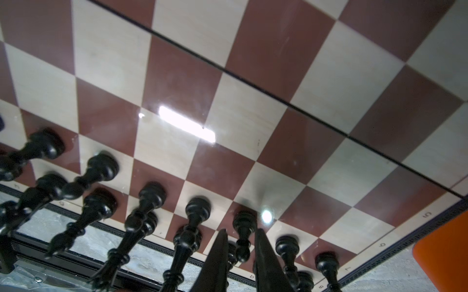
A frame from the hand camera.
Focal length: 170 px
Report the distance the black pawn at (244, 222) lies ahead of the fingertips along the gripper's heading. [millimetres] 8
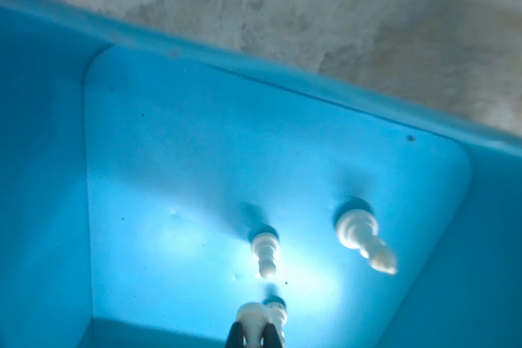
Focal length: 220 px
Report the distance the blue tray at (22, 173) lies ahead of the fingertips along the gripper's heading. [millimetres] 9
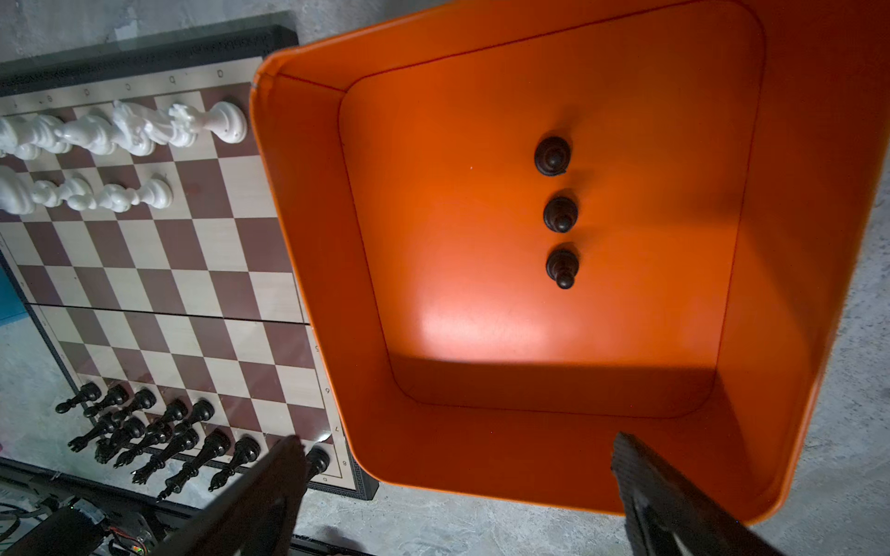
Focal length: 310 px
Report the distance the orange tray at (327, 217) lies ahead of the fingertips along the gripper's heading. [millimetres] 84
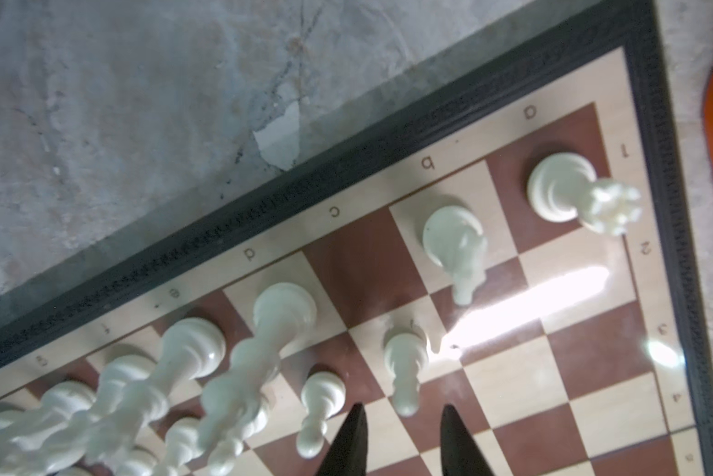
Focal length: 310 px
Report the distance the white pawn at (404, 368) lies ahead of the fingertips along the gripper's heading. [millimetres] 12
